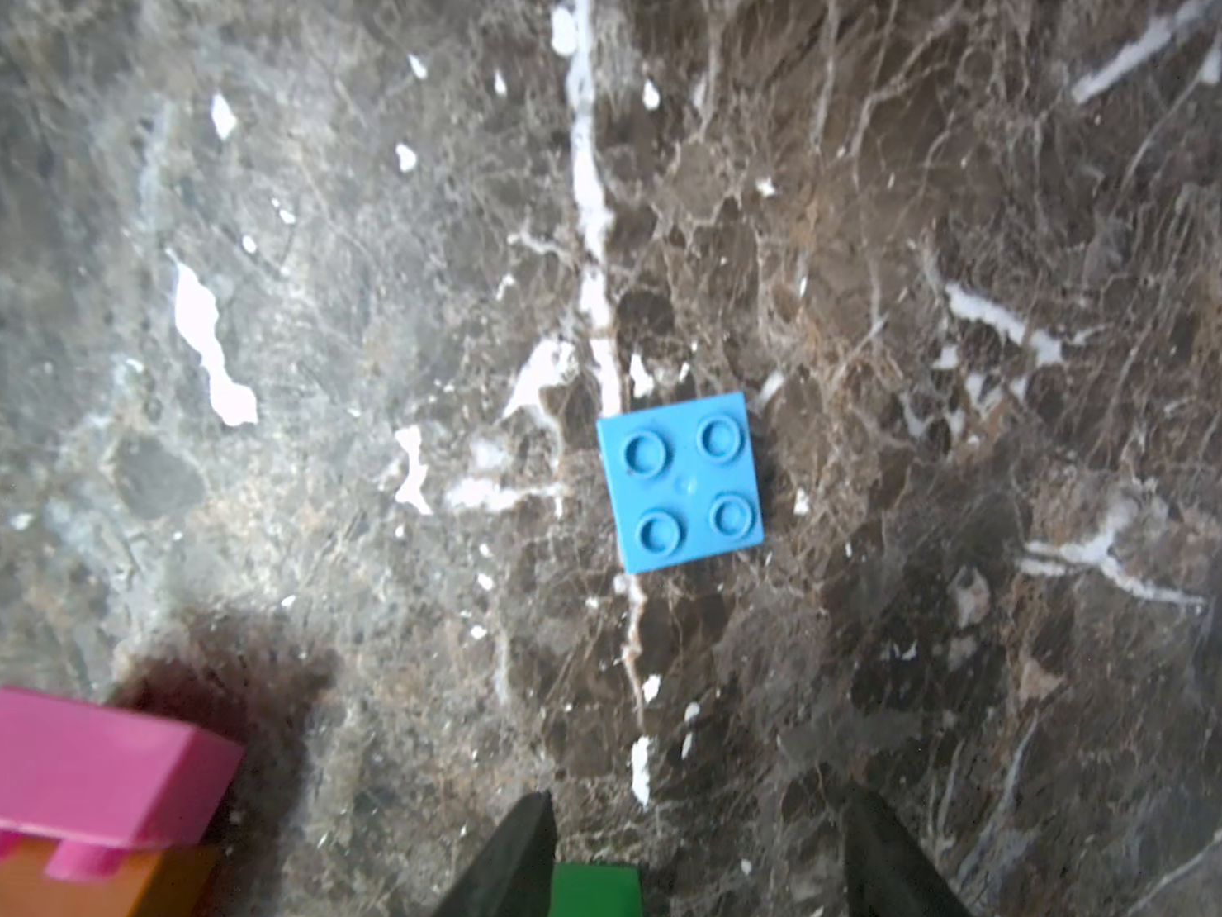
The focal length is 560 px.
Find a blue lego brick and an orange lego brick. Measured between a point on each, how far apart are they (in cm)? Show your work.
Blue lego brick: pixel (677, 453), depth ≈ 11.8 cm
Orange lego brick: pixel (88, 914), depth ≈ 10.0 cm
Offset in the image plane ≈ 13.2 cm
Depth offset = 11.8 - 10.0 = 1.8 cm
Straight-line distance = sqrt(offset in the image plane^2 + depth offset^2) = sqrt(13.2^2 + 1.8^2) = 13.3 cm
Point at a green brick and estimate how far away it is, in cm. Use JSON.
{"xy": [594, 910], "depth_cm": 13.9}
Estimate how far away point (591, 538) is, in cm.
13.8
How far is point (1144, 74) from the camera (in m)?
0.142
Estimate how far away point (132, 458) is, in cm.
11.7
